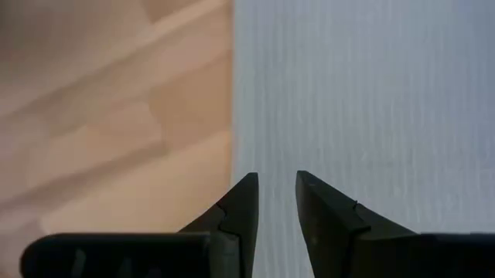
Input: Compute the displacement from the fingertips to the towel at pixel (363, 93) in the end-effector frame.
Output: 3 in to the right, then 1 in up, then 4 in forward
